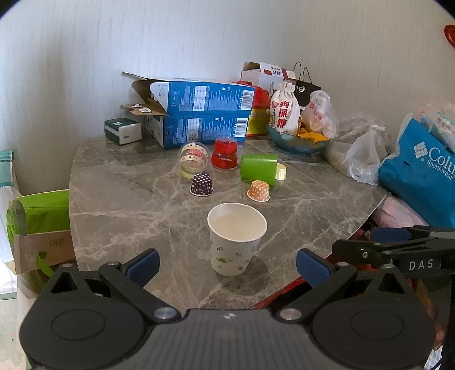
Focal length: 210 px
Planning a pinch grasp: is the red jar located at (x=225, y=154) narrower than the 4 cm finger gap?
No.
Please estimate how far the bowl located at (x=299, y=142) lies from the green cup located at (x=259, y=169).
~27.8 cm.
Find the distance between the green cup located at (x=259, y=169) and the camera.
~46.4 cm.
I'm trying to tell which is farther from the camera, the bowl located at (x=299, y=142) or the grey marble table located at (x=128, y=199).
The bowl.
